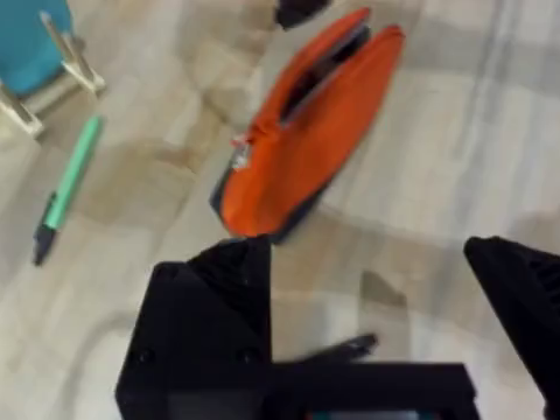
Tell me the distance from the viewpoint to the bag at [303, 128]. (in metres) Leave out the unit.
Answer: 0.321
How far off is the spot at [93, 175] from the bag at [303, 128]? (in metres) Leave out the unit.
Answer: 0.194
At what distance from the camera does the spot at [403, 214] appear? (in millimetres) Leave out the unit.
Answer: 399
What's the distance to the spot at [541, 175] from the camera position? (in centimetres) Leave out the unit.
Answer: 43.2
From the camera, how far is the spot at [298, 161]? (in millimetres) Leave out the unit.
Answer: 328
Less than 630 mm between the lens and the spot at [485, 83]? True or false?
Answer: True
